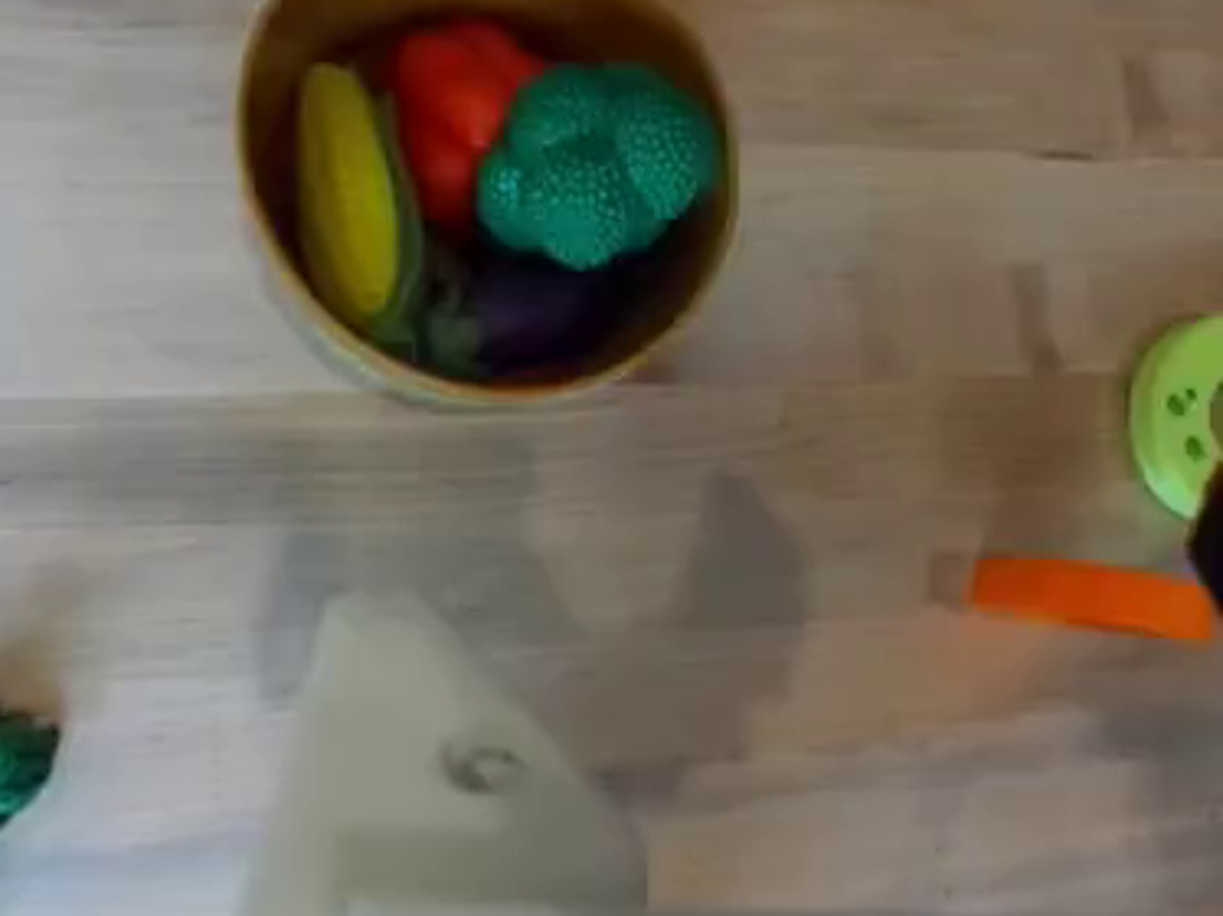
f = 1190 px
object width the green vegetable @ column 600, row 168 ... 0.068 m
